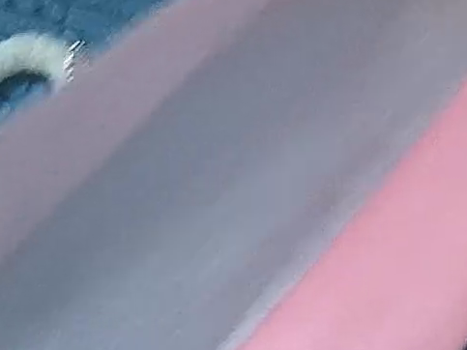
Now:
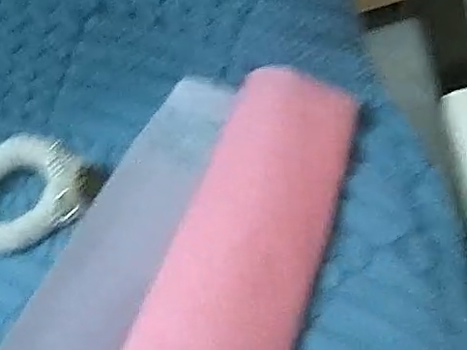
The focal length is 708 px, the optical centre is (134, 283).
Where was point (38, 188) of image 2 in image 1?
[43, 97]
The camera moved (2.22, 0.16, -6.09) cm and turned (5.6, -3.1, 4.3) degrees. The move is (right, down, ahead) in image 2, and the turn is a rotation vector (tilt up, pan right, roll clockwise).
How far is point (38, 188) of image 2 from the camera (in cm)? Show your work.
Same point in image 1: (43, 97)
Lens distortion: too large to triangulate
Estimated depth ≈ 34.9 cm
